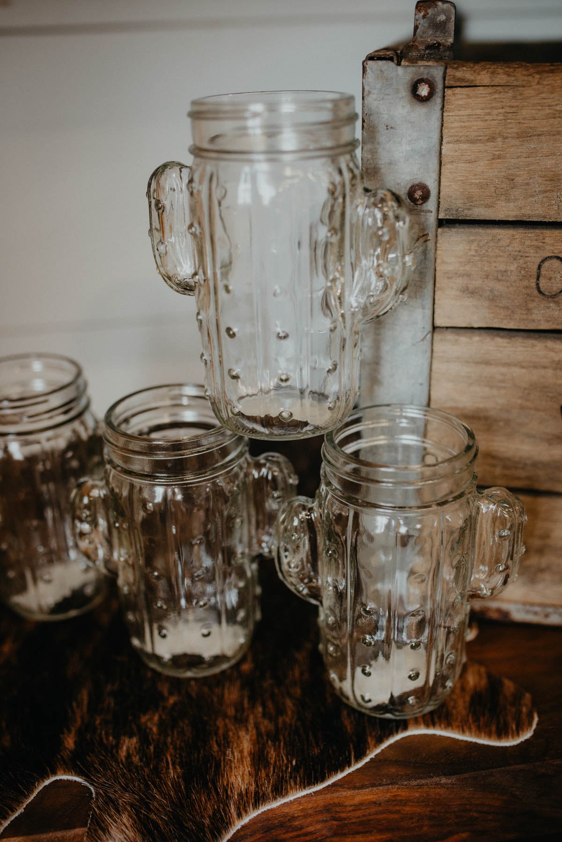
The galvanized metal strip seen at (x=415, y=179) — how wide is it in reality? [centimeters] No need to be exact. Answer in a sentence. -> A gripper closing on the galvanized metal strip seen at (x=415, y=179) needs an opening of about 4 centimeters.
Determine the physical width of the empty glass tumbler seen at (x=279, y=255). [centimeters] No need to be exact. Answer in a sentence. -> The real width of the empty glass tumbler seen at (x=279, y=255) is roughly 10 centimeters.
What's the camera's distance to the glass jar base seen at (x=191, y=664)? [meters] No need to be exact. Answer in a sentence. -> From the viewpoint of this photo, the glass jar base seen at (x=191, y=664) is 0.51 meters away.
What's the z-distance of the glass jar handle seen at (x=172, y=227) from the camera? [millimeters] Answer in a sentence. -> The glass jar handle seen at (x=172, y=227) appears at a camera distance of 458 millimeters.
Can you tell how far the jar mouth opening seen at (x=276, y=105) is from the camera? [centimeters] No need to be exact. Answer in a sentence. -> In camera coordinates, the jar mouth opening seen at (x=276, y=105) has a depth of 41 centimeters.
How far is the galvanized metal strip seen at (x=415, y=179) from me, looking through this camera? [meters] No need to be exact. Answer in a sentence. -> The camera is separated from the galvanized metal strip seen at (x=415, y=179) by 0.46 meters.
